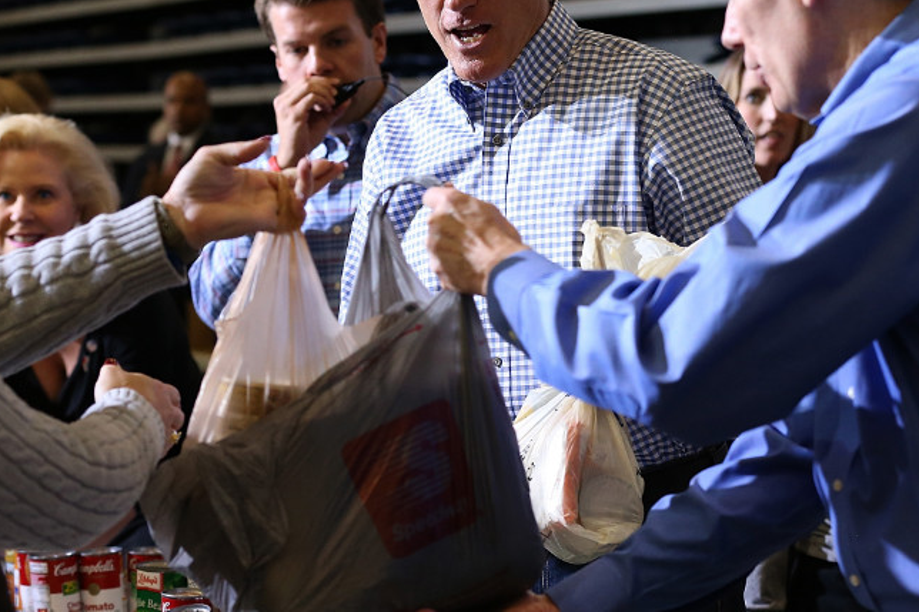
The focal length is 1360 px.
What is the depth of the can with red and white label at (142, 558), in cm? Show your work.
Edge pixels: (128, 579), (160, 551)
Actual span ~ 6.5 cm
Apparent span = sqrt((160 - 128)**2 + (579 - 551)**2) = 43 px
Depth = focal length * actual span / apparent span = 1360 * 6.5 / 43 = 205.6 cm
